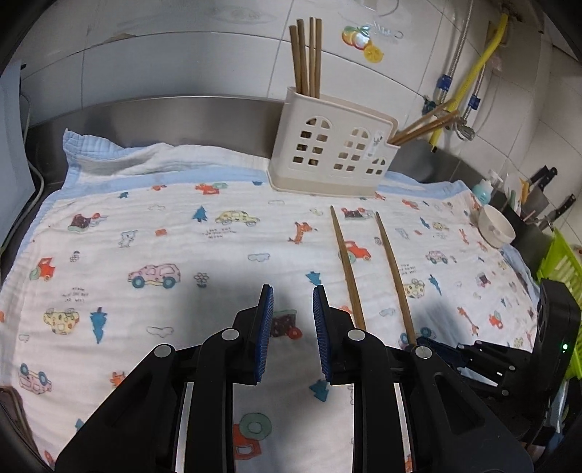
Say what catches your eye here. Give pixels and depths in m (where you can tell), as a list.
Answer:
- chopsticks (347, 266): 0.239 m
- green rack (562, 266)
- teal bottle (482, 189): 0.456 m
- white bowl (495, 226)

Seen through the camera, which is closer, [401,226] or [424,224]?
[401,226]

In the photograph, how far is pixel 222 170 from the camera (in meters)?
0.316

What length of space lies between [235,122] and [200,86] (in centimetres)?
8.7

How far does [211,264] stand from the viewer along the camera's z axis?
0.658ft

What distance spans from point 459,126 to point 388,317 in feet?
1.876

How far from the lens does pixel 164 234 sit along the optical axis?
21.0 centimetres

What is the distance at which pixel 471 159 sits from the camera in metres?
0.527

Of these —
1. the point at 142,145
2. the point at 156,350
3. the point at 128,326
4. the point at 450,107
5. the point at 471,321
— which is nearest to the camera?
the point at 156,350

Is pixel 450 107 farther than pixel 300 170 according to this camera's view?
Yes

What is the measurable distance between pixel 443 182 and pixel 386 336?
1.870 feet

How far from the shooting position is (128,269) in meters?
0.168

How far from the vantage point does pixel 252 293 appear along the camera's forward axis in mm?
190

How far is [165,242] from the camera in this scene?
203 mm

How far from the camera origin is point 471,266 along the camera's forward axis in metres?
0.311

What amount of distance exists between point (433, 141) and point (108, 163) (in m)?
0.709

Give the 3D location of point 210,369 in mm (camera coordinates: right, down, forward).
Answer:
(-26, 43, 59)

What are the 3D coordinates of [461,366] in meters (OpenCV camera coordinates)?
(0.148, 0.115, 0.129)
